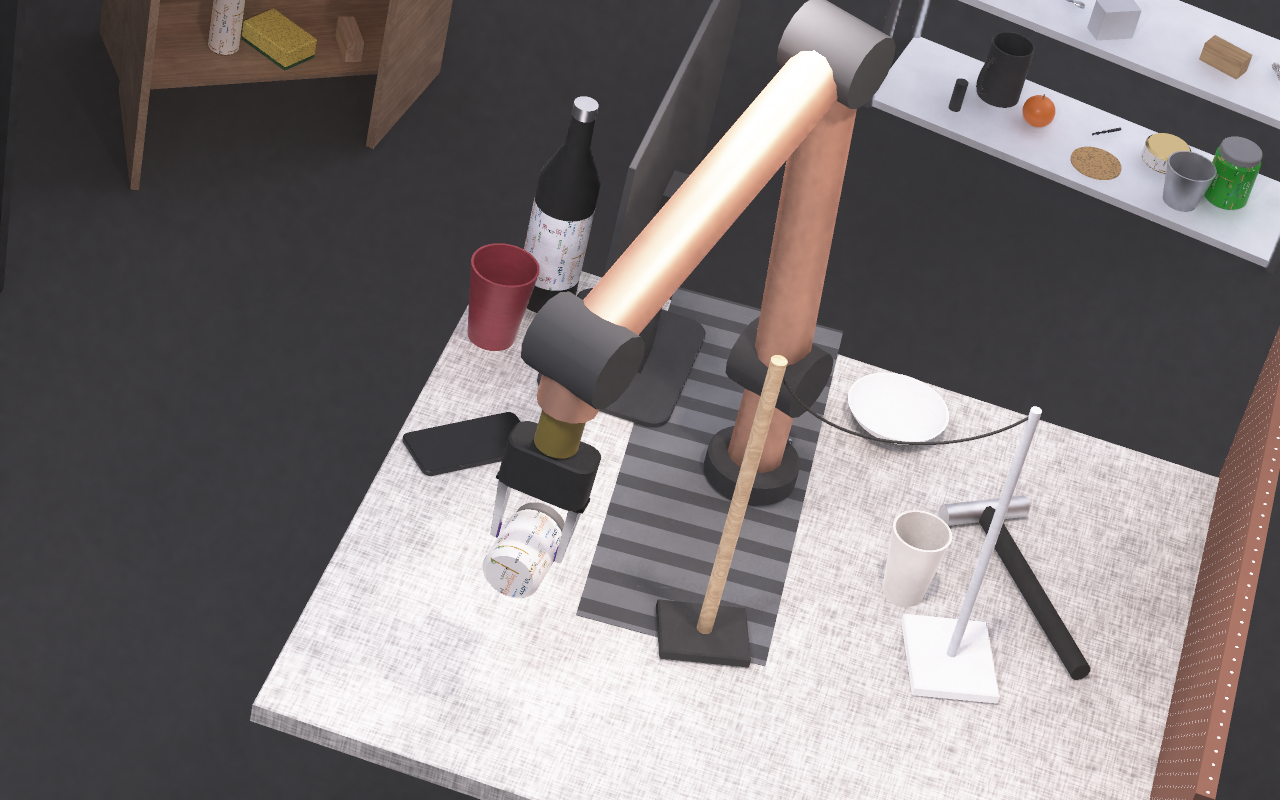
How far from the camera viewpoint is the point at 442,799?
4.51 metres

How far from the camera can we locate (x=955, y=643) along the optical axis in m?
3.78

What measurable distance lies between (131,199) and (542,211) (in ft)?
4.87

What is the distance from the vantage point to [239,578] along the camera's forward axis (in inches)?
187.30

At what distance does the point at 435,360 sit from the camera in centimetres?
520.4

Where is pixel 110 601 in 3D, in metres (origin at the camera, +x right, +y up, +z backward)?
(-0.747, -0.284, -4.675)

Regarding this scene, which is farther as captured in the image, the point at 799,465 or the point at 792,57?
the point at 799,465

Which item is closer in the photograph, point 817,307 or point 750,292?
point 817,307

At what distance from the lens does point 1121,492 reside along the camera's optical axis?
13.457 feet

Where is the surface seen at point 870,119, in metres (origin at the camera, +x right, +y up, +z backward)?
(0.412, 0.502, -5.931)

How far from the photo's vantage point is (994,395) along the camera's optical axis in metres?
5.40

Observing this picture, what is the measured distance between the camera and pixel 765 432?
355.6 cm

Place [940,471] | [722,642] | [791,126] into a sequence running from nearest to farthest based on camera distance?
1. [791,126]
2. [722,642]
3. [940,471]

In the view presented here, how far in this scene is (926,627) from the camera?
3.83 metres

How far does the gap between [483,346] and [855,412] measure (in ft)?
1.53

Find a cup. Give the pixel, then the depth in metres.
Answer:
[499, 294], 4.010 metres

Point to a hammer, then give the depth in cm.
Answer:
(1021, 574), 391.7 cm

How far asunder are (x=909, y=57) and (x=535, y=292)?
210.0cm

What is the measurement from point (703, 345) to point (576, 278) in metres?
0.18
